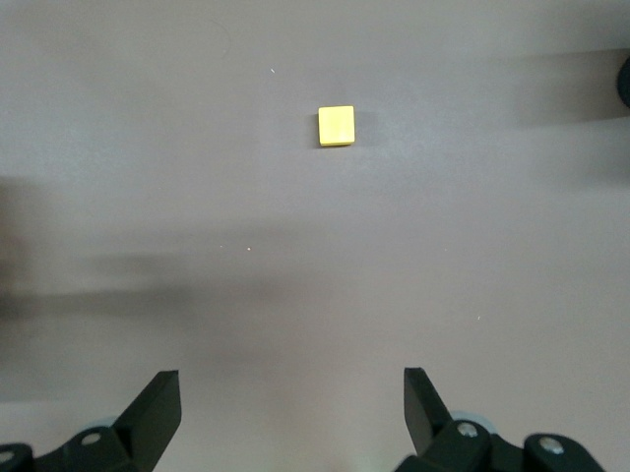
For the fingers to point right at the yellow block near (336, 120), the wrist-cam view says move up.
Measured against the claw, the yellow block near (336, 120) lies right.
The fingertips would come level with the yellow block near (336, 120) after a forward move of 15.6 inches.
